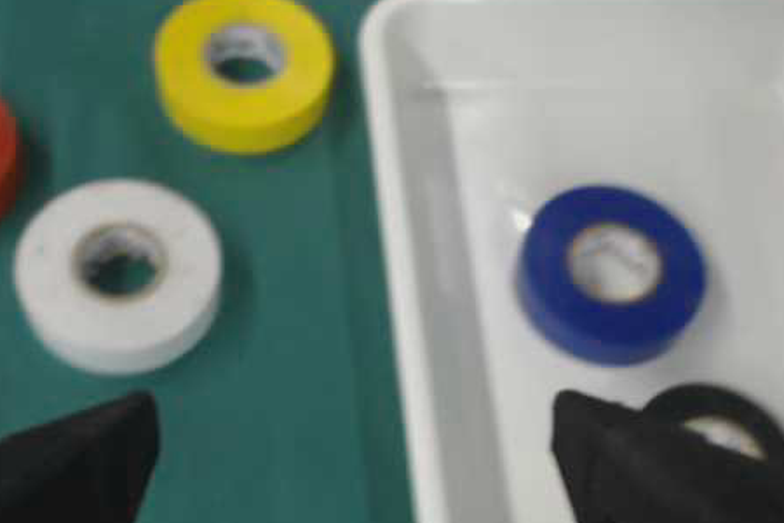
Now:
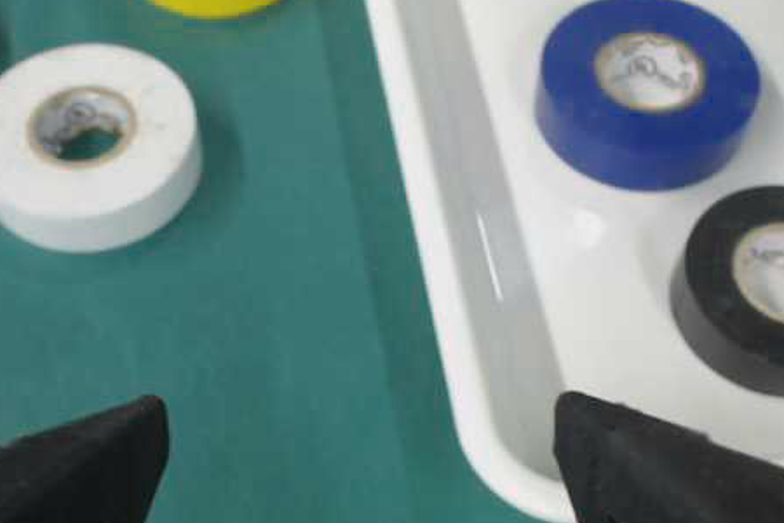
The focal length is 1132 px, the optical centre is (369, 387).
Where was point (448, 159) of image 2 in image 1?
[436, 325]
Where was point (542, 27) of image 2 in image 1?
[527, 196]
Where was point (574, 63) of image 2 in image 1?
[552, 249]
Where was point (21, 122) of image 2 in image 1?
[64, 254]
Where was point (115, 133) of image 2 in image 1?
[145, 263]
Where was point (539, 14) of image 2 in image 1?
[525, 184]
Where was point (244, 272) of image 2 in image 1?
[251, 408]
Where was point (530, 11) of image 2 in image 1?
[518, 180]
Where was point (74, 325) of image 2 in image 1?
hidden
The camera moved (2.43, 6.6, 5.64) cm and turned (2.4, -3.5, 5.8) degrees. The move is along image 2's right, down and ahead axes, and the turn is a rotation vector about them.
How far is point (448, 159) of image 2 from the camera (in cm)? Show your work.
Same point in image 1: (436, 325)
Lens distortion: small
With the camera's turn undone = (436, 325) rotated by (-2.4, 3.5, -5.8) degrees = (501, 362)
Parallax in y = 362 - 159 = 203 px
Pixels from centre = 362 - 387 = -25 px
Depth = (focal length · move down - pixels from centre · move ahead) / parallax = (1132 · 6.6 - (-25) · 5.64) / 203 = (7471.2 - (-141)) / 203 = 7612.2 / 203 = 37.5 cm
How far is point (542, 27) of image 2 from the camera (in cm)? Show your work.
Same point in image 1: (527, 196)
Lens distortion: small
With the camera's turn undone = (527, 196) rotated by (-2.4, 3.5, -5.8) degrees = (579, 224)
Parallax in y = 224 - 27 = 197 px
Pixels from centre = 224 - 387 = -163 px
Depth = (focal length · move down - pixels from centre · move ahead) / parallax = (1132 · 6.6 - (-163) · 5.64) / 197 = (7471.2 - (-919.32)) / 197 = 8390.52 / 197 = 42.6 cm
